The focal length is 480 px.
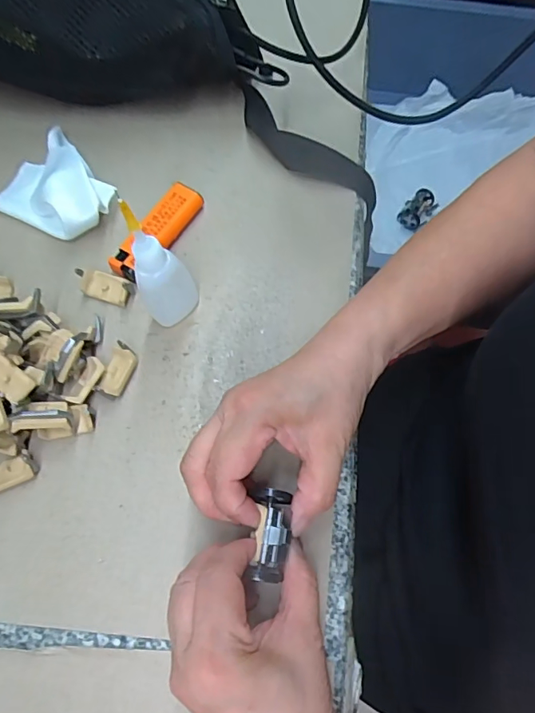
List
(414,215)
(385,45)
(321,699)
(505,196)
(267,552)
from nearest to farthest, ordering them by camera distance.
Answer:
(321,699) → (267,552) → (505,196) → (414,215) → (385,45)

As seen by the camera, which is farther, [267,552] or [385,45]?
[385,45]

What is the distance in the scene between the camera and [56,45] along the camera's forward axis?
37.0 cm

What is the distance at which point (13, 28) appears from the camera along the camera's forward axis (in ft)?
1.197

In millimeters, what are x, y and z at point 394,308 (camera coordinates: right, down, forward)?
(74, -26, 279)

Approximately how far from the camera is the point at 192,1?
1.235 ft

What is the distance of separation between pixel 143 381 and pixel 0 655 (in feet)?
0.573

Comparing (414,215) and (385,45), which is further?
(385,45)

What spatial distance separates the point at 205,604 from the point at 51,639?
0.389 ft

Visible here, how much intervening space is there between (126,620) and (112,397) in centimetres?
13.5

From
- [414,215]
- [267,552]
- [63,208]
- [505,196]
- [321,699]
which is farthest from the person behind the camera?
[414,215]

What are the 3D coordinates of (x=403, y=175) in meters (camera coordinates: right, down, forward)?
(0.199, -0.256, 0.731)

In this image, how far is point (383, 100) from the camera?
31.19 inches

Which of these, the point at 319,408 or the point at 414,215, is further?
the point at 414,215

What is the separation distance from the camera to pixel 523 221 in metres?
0.295

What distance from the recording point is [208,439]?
0.803ft

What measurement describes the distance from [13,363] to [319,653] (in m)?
0.230

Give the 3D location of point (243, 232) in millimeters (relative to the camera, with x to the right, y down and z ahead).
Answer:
(-17, -87, 369)

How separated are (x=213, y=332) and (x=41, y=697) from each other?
0.768 ft

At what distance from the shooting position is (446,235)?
0.994ft

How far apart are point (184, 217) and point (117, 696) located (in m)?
0.307

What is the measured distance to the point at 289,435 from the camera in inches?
9.75

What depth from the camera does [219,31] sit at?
1.240 ft
